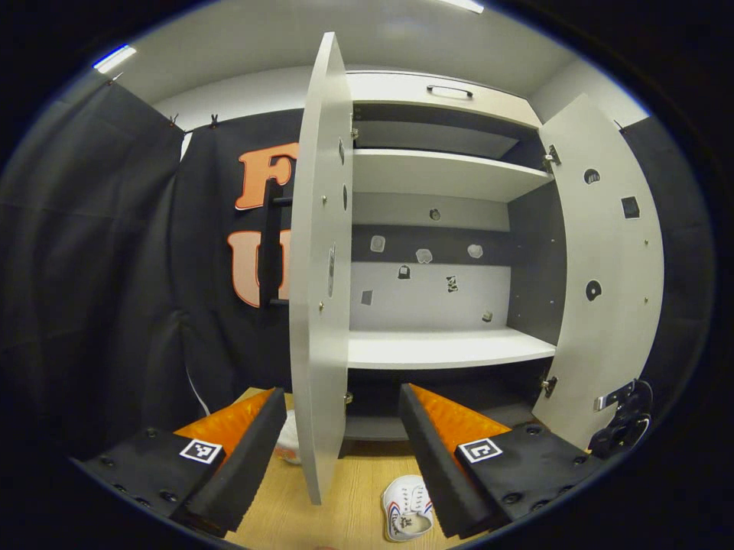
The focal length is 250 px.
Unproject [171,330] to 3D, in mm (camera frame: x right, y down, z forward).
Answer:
(-695, 227, 648)

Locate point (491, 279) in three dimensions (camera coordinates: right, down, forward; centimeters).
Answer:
(35.7, 1.2, 63.6)

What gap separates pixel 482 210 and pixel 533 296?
0.995ft

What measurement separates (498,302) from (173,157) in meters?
1.465

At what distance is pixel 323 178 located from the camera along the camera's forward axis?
7.27 inches

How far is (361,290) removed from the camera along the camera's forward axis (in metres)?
0.632

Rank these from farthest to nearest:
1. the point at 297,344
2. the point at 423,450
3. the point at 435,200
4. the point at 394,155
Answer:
the point at 435,200 > the point at 394,155 > the point at 297,344 > the point at 423,450

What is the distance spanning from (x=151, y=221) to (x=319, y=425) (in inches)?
38.76

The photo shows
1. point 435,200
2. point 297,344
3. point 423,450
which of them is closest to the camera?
point 423,450

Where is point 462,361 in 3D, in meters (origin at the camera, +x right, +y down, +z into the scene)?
(0.178, 0.177, 0.396)

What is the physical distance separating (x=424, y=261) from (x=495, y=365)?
44.6cm

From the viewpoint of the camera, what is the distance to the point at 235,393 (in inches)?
31.31

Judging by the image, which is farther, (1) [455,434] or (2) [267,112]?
(2) [267,112]

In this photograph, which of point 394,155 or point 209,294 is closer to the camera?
point 394,155

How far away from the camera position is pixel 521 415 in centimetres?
41.2

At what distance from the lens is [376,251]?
62.7cm

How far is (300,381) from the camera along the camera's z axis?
0.155 meters

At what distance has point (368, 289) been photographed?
63.3 cm

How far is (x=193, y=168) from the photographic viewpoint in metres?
0.770

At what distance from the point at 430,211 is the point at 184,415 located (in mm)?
1187

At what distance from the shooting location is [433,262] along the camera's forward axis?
2.079ft

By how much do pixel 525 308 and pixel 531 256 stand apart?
156 millimetres

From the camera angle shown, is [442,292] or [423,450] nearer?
[423,450]
